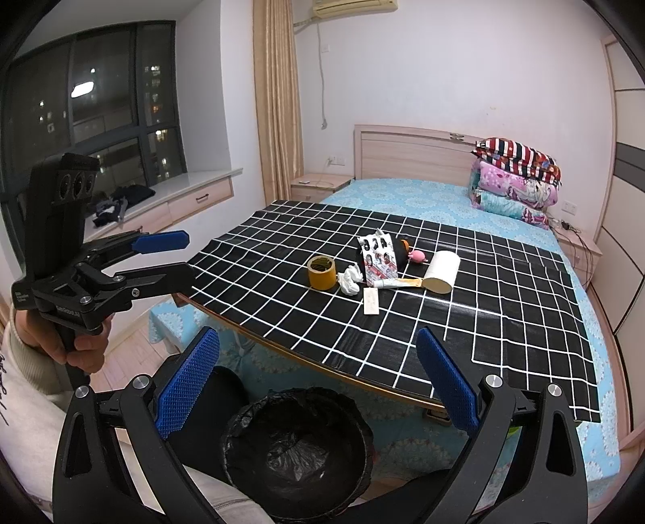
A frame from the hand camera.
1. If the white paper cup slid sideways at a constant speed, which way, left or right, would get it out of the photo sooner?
Right.
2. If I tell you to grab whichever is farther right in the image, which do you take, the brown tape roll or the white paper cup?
The white paper cup.
